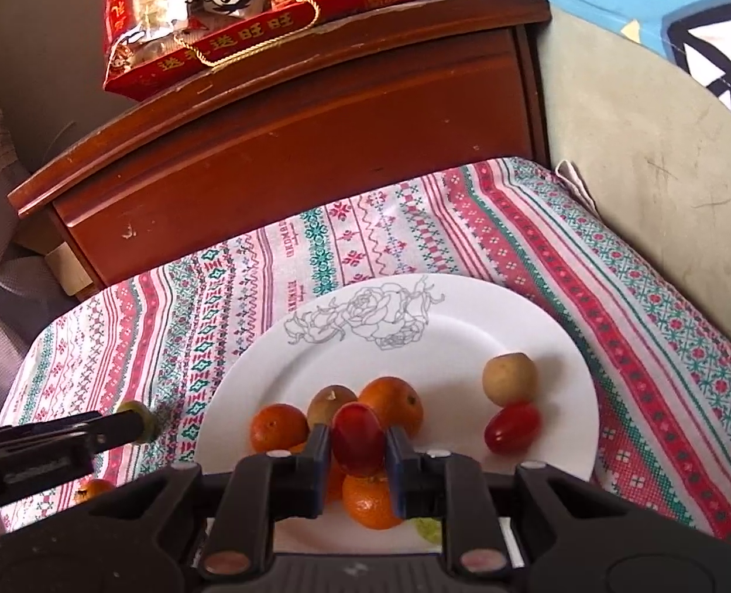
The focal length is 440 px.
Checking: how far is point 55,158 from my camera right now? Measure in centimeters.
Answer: Around 30.5 centimeters
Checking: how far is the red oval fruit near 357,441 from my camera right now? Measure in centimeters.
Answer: Around 13.2 centimeters
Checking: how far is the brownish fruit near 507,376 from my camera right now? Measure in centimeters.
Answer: Around 18.9 centimeters
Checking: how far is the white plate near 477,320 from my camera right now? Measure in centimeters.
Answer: Around 24.8 centimeters
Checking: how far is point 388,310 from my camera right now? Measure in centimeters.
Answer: Around 27.6 centimeters
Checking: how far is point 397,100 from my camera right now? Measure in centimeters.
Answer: Around 33.5 centimeters
